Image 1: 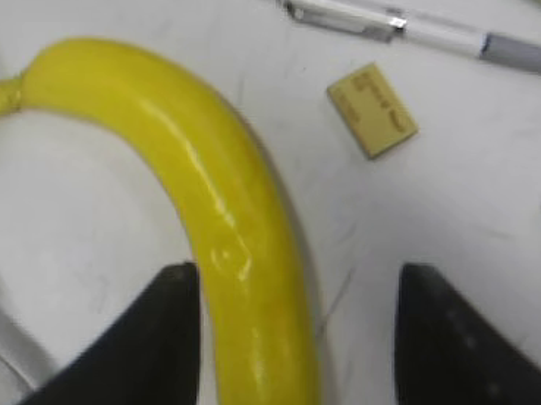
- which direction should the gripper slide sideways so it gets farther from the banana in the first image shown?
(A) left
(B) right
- B
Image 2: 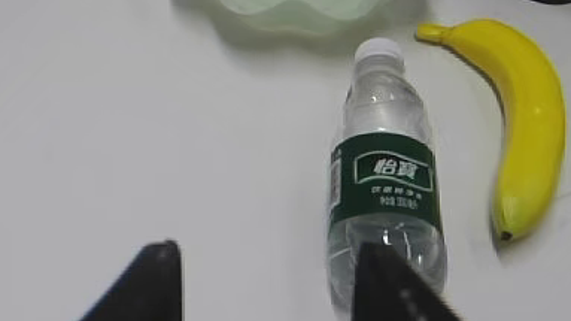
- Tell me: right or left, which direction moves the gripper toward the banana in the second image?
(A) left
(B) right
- B
